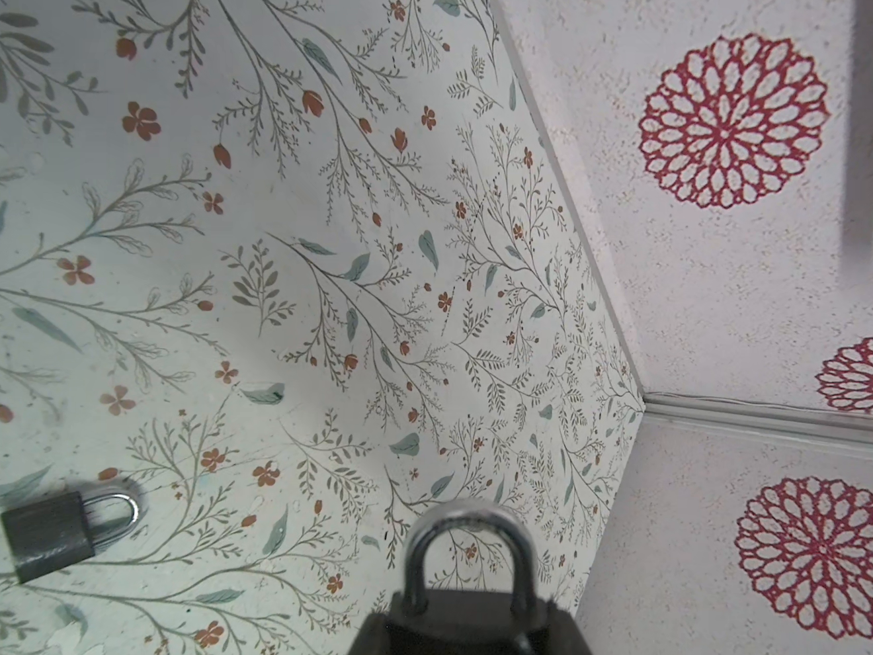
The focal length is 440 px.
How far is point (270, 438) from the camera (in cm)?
29.6
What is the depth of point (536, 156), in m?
0.492
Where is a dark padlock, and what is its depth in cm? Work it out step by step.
Location: (466, 638)
Endpoints: (387, 619), (546, 628)
Apparent size = √((546 − 387)² + (628 − 619)²) = 159 px
Real size ≈ 3.1 cm
Depth = focal length × real size / apparent size = 440 × 3.1 / 159 = 8.6 cm
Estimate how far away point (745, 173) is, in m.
0.483
